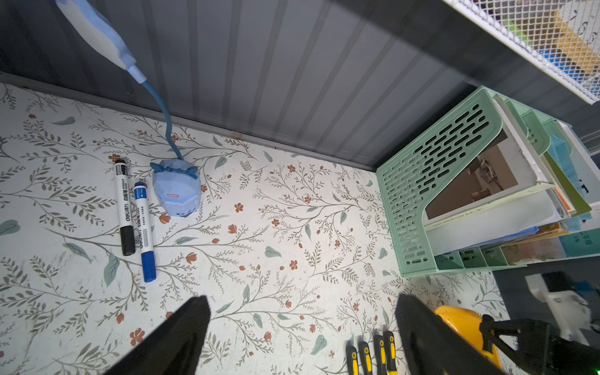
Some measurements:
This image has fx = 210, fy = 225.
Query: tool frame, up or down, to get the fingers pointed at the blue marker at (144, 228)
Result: down
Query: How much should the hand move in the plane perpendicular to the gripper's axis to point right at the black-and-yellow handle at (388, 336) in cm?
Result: right: 16.2 cm, down: 31.0 cm
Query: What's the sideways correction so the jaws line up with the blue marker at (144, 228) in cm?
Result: left: 22.4 cm
